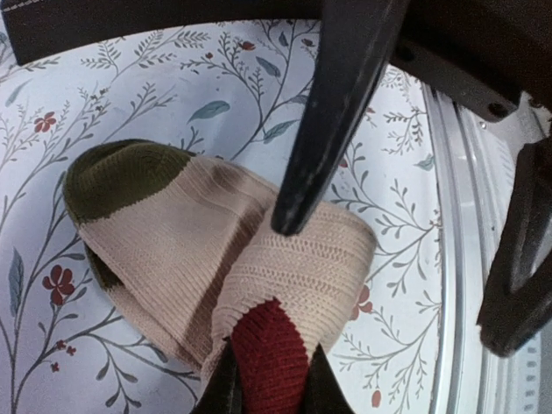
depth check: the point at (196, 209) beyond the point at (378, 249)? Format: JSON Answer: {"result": false}
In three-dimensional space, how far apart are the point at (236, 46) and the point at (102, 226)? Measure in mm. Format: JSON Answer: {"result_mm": 158}
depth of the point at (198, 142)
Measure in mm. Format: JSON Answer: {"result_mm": 145}
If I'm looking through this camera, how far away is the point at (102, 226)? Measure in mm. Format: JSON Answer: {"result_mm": 88}
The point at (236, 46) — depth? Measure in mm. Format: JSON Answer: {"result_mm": 188}
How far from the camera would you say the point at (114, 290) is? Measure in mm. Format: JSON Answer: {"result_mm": 90}
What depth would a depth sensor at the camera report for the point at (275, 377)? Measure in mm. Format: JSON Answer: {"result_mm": 65}
